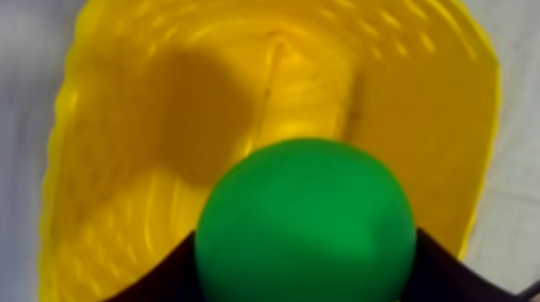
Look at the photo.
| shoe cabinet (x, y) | Shoe cabinet not visible |
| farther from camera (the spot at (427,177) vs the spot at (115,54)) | The spot at (427,177) |
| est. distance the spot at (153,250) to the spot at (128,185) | 2.0 inches |
